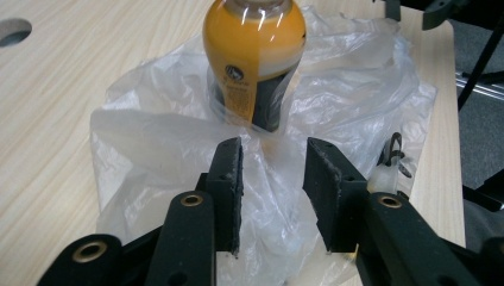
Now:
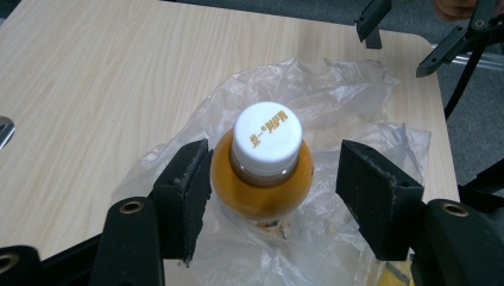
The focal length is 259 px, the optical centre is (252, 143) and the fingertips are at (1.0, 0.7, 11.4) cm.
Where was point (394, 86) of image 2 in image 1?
[407, 48]
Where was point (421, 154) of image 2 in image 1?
[425, 106]
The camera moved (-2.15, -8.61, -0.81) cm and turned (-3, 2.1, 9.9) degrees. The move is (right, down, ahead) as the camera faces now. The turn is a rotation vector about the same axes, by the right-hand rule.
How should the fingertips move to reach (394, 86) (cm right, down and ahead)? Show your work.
In image 1: (407, 48)
Lens distortion: small
Corrected for the turn = (407, 48) rotated by (3, -2.1, -9.9) degrees = (378, 10)
Disparity in y = 10 − 86 = -76 px
Pixels from centre = 10 − 143 = -133 px
Depth = (focal length × move down − pixels from centre × move ahead) ÷ disparity = (259 × (-8.61) − (-133) × (-0.81)) ÷ (-76) = (-2229.99 − 107.73) ÷ (-76) = -2337.72 ÷ (-76) = 30.8 cm
Right of the camera = (x − centre x) × depth ÷ focal length = (394 − 252) × 30.8 ÷ 259 = 16.9 cm
Down from the camera = (y − centre y) × depth ÷ focal length = (86 − 143) × 30.8 ÷ 259 = -6.8 cm
From the fingertips = (right, down, depth) − fingertips = (16.9, -6.8, 30.8) − (1.0, 0.7, 11.4) = (15.9, -7.5, 19.4) cm
Would closing now pinch that exact spot? no
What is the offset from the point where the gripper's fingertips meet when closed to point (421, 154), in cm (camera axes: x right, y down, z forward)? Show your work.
In image 1: (425, 106)
Lens distortion: small
Corrected for the turn = (425, 106) rotated by (3, -2.1, -9.9) degrees = (404, 65)
Disparity in y = 65 − 154 = -89 px
Pixels from centre = 65 − 143 = -78 px
Depth = (focal length × move down − pixels from centre × move ahead) ÷ disparity = (259 × (-8.61) − (-78) × (-0.81)) ÷ (-89) = (-2229.99 − 63.18) ÷ (-89) = -2293.17 ÷ (-89) = 25.8 cm
Right of the camera ≈ 17.1 cm
Down from the camera ≈ 1.1 cm
From the fingertips = (right, down, depth) − fingertips = (17.1, 1.1, 25.8) − (1.0, 0.7, 11.4) = (16.1, 0.4, 14.4) cm
Would closing now pinch that exact spot? no
